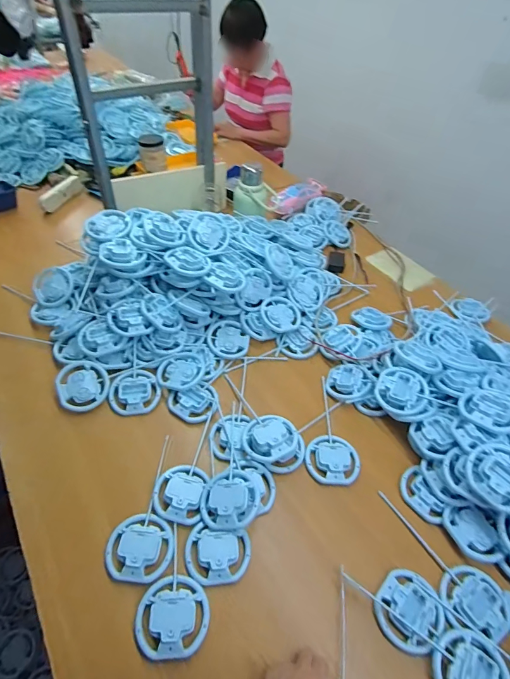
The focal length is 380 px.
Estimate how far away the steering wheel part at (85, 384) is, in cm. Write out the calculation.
Edge pixels: (54, 386), (110, 386)
Actual size: about 11.6 cm
Size in the image = 110 - 54 = 56 px
Depth = focal length * actual size / size in the image = 380 * 11.6 / 56 = 78.7 cm
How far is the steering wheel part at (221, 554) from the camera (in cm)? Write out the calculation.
Edge pixels: (184, 554), (251, 554)
Actual size: about 10.7 cm
Size in the image = 251 - 184 = 67 px
Depth = focal length * actual size / size in the image = 380 * 10.7 / 67 = 60.7 cm
